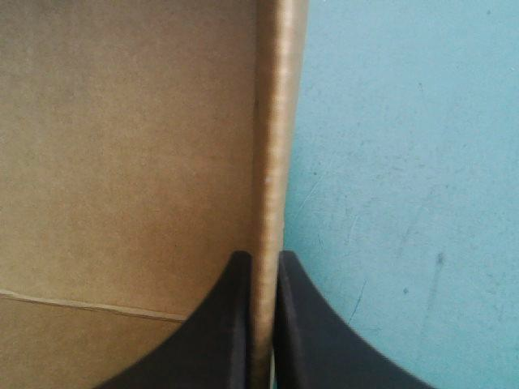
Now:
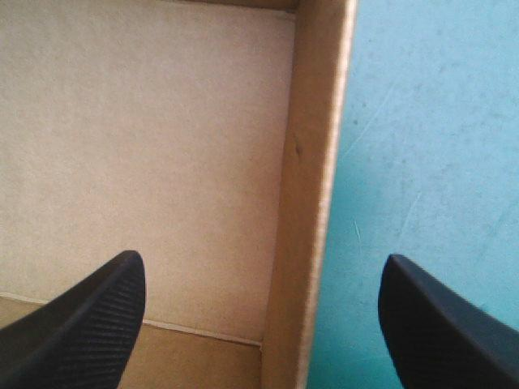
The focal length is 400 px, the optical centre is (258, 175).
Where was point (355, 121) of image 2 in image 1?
[315, 172]
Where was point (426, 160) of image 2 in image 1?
[359, 195]
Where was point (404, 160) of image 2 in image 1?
[346, 196]
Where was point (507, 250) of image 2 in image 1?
[414, 251]
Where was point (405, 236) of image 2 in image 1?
[350, 244]
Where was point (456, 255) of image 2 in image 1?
[383, 256]
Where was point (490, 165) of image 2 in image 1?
[397, 198]
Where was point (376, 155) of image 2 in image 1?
[329, 192]
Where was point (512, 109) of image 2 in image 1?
[405, 164]
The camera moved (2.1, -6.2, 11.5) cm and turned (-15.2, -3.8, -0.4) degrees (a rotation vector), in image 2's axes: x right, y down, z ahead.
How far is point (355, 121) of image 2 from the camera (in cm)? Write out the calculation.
Match in image 1: (315, 172)
Lens distortion: small
Corrected for the turn = (315, 172) rotated by (15.2, 3.8, 0.4) degrees = (346, 63)
Parallax in y = 63 - 121 = -58 px
Pixels from centre = 63 - 175 = -112 px
Depth = (focal length × move down - pixels from centre × move ahead) / parallax = (400 × (-6.2) - (-112) × 11.5) / (-58) = (-2480 - (-1288)) / (-58) = -1192 / (-58) = 20.6 cm
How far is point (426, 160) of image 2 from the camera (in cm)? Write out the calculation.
Match in image 1: (359, 195)
Lens distortion: small
Corrected for the turn = (359, 195) rotated by (15.2, 3.8, 0.4) degrees = (391, 88)
Parallax in y = 88 - 160 = -72 px
Pixels from centre = 88 - 175 = -87 px
Depth = (focal length × move down - pixels from centre × move ahead) / parallax = (400 × (-6.2) - (-87) × 11.5) / (-72) = (-2480 - (-1000.5)) / (-72) = -1479.5 / (-72) = 20.5 cm
